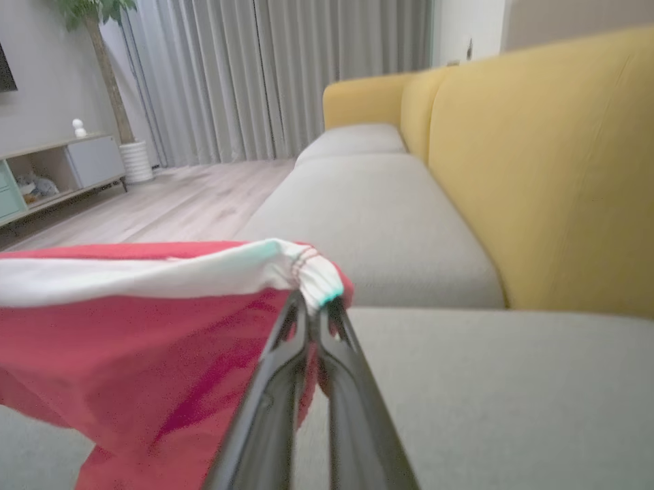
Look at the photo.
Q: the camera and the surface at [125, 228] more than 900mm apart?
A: yep
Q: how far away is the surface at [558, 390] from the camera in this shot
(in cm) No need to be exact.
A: It's about 30cm away.
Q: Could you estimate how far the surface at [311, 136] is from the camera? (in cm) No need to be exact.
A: Roughly 368cm.
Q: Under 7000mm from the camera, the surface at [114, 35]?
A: yep
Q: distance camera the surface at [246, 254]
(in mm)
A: 105mm from the camera.
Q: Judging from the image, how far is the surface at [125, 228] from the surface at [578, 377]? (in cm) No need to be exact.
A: It comes to 228cm.
